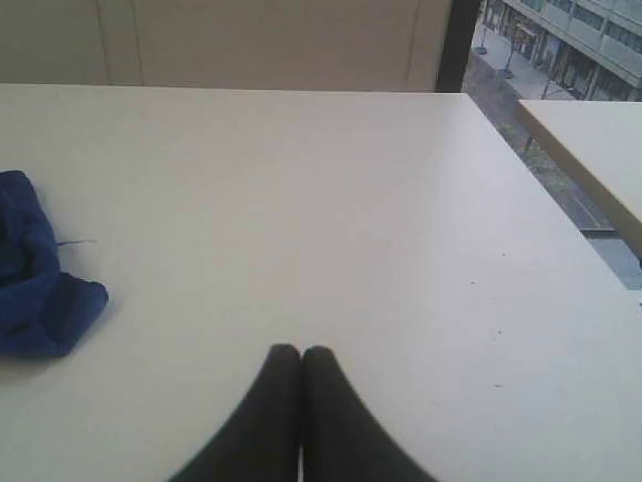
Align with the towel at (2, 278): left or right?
left
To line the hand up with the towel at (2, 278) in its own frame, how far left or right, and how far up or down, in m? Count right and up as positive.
-0.194, -0.078
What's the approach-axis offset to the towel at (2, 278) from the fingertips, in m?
0.235
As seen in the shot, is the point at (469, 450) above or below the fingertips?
below
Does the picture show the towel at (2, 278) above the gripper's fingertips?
yes
